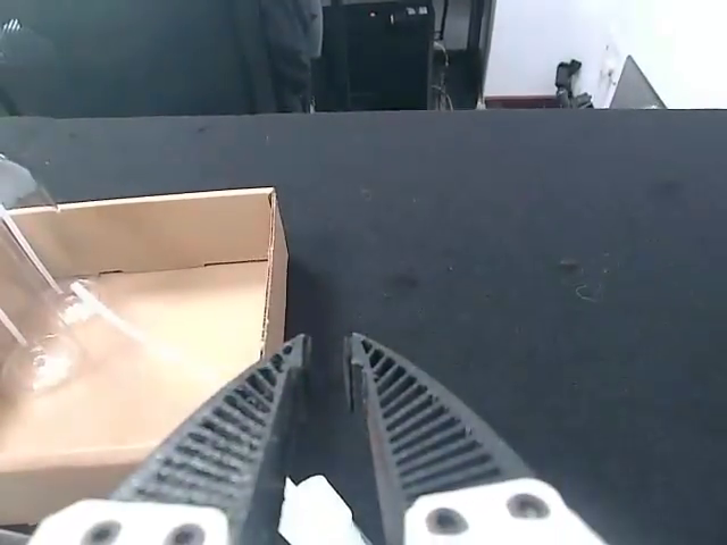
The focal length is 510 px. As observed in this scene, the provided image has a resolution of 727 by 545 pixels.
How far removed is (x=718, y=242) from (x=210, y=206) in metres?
0.271

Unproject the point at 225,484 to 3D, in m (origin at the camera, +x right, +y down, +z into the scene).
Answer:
(-0.022, 0.036, 0.085)

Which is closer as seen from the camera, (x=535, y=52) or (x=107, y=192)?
(x=107, y=192)

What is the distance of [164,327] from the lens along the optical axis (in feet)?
0.850

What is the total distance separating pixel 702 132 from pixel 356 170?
23.0 centimetres

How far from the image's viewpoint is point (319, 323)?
0.848ft

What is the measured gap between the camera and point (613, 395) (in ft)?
0.738

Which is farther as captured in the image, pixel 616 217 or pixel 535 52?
pixel 535 52

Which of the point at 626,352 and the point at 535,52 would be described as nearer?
the point at 626,352

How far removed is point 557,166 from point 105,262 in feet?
0.902

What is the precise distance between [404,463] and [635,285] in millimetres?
220

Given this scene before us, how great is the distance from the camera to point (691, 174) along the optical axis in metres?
0.315

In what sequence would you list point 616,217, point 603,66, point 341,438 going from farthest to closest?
point 603,66, point 616,217, point 341,438

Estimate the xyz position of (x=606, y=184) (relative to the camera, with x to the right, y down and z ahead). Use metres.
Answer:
(0.151, -0.050, 0.313)

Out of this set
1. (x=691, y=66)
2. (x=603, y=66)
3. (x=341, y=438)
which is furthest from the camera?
(x=603, y=66)

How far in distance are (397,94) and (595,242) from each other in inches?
48.16

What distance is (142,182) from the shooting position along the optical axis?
34.0 cm

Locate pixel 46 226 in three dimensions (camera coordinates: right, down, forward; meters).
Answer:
(-0.157, -0.021, 0.262)

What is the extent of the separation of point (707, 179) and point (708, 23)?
518 millimetres

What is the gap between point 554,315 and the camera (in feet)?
0.833

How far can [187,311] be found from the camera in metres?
0.265

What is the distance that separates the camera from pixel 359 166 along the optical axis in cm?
33.7

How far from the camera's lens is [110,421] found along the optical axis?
228mm
